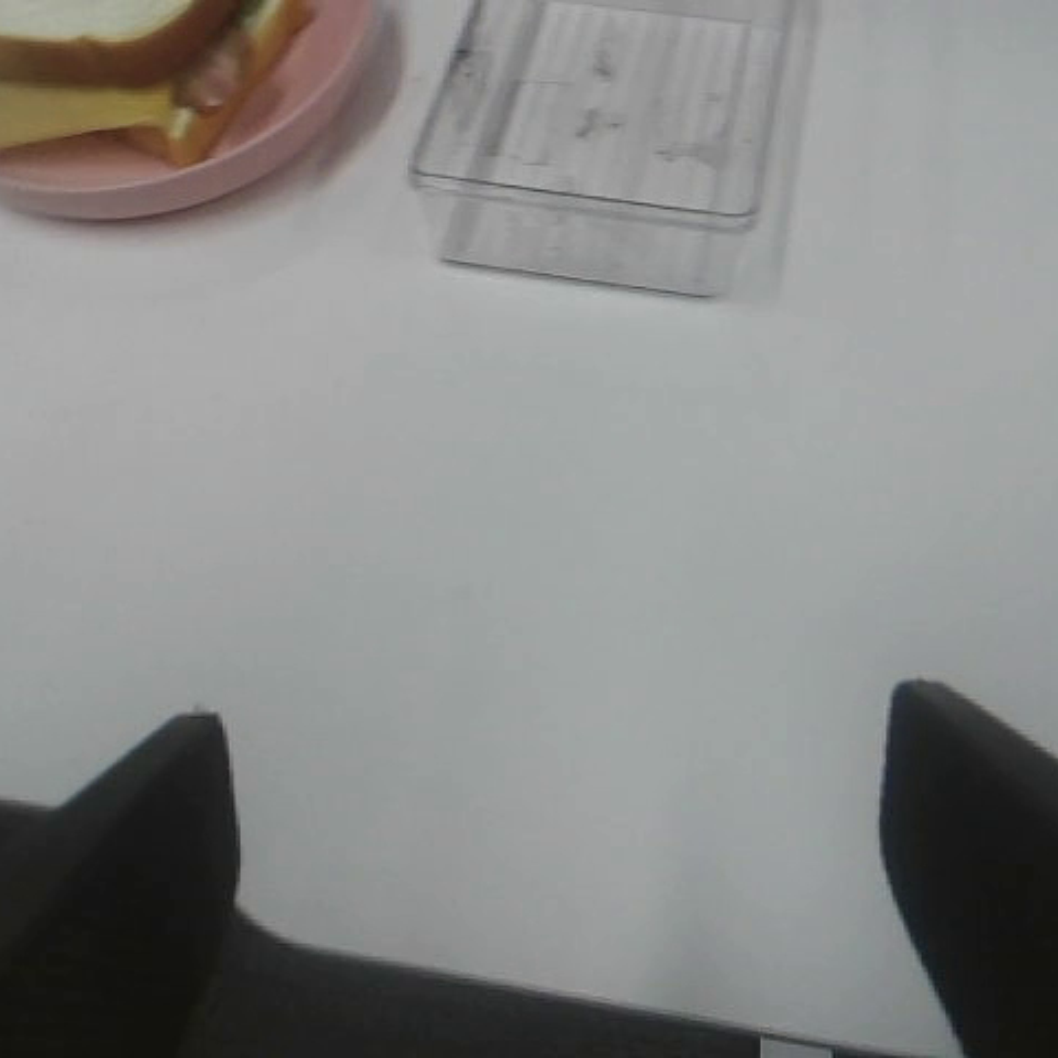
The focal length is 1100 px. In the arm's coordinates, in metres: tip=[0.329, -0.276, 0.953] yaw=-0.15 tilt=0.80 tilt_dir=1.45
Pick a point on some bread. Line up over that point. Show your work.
Bread: at (82, 42)
Going straight down, the gripper lands at: (539, 920)
Gap right in the image ≈ -0.180 m
Gap up in the image ≈ 0.323 m
Image right, in the arm's axes = (cos(yaw), sin(yaw)) = (cos(-0.15), sin(-0.15)) = (0.989, -0.149)
Image up, in the arm's axes = (-sin(yaw), cos(yaw)) = (0.149, 0.989)
Move = gap right * image right + gap up * image up = -0.180 * (0.989, -0.149) + 0.323 * (0.149, 0.989) = (-0.130, 0.346) m
Target = tip + move = (0.329, -0.276) + (-0.130, 0.346) = (0.199, 0.070) m
Distance to move = sqrt((-0.130)^2 + 0.346^2) = 0.370 m
Lined up to begin with (within 0.02 m)? 0.370 >= 0.02, so no
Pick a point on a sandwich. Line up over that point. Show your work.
Sandwich: at (159, 76)
Going straight down, the gripper lands at: (539, 920)
Gap right in the image ≈ -0.156 m
Gap up in the image ≈ 0.324 m
Image right, in the arm's axes = (cos(yaw), sin(yaw)) = (cos(-0.15), sin(-0.15)) = (0.989, -0.149)
Image up, in the arm's axes = (-sin(yaw), cos(yaw)) = (0.149, 0.989)
Move = gap right * image right + gap up * image up = -0.156 * (0.989, -0.149) + 0.324 * (0.149, 0.989) = (-0.106, 0.344) m
Target = tip + move = (0.329, -0.276) + (-0.106, 0.344) = (0.223, 0.068) m
Distance to move = sqrt((-0.106)^2 + 0.344^2) = 0.360 m
Lined up to begin with (within 0.02 m)? 0.360 >= 0.02, so no
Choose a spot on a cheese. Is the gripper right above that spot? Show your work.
Cheese: at (18, 111)
Going straight down, the gripper lands at: (539, 920)
Gap right in the image ≈ -0.217 m
Gap up in the image ≈ 0.315 m
Image right, in the arm's axes = (cos(yaw), sin(yaw)) = (cos(-0.15), sin(-0.15)) = (0.989, -0.149)
Image up, in the arm's axes = (-sin(yaw), cos(yaw)) = (0.149, 0.989)
Move = gap right * image right + gap up * image up = -0.217 * (0.989, -0.149) + 0.315 * (0.149, 0.989) = (-0.168, 0.344) m
Target = tip + move = (0.329, -0.276) + (-0.168, 0.344) = (0.161, 0.068) m
Distance to move = sqrt((-0.168)^2 + 0.344^2) = 0.383 m
Lined up (within 0.02 m)? 0.383 >= 0.02, so no
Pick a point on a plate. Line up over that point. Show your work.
Plate: at (87, 177)
Going straight down, the gripper lands at: (539, 920)
Gap right in the image ≈ -0.191 m
Gap up in the image ≈ 0.297 m
Image right, in the arm's axes = (cos(yaw), sin(yaw)) = (cos(-0.15), sin(-0.15)) = (0.989, -0.149)
Image up, in the arm's axes = (-sin(yaw), cos(yaw)) = (0.149, 0.989)
Move = gap right * image right + gap up * image up = -0.191 * (0.989, -0.149) + 0.297 * (0.149, 0.989) = (-0.145, 0.322) m
Target = tip + move = (0.329, -0.276) + (-0.145, 0.322) = (0.184, 0.046) m
Distance to move = sqrt((-0.145)^2 + 0.322^2) = 0.353 m
Lined up to begin with (within 0.02 m)? 0.353 >= 0.02, so no
